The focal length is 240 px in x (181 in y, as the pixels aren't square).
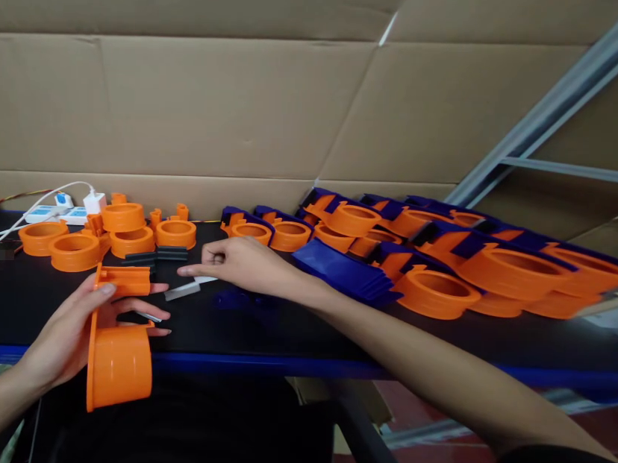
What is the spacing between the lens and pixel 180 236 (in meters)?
0.384

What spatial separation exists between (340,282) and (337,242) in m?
0.145

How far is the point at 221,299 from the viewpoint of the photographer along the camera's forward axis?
0.302 meters

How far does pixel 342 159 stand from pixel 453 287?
33.0cm

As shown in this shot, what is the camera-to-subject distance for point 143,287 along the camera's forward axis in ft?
0.684

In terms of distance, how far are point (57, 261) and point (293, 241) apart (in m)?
0.414

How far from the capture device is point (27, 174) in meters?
0.301

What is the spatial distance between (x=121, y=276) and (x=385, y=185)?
589 millimetres

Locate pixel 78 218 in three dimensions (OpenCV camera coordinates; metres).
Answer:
(-0.417, -0.035, 0.332)

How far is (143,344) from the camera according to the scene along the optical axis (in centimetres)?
16.2

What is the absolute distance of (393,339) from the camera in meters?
0.271

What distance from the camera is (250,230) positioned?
18.06 inches

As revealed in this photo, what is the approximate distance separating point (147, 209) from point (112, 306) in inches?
13.31

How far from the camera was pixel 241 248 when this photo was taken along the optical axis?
263 mm

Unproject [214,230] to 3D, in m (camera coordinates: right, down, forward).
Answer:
(-0.201, -0.004, 0.541)

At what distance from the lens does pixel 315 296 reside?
0.857 feet

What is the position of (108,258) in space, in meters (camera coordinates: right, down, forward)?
(-0.318, 0.063, 0.316)

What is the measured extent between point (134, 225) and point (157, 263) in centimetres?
10.3
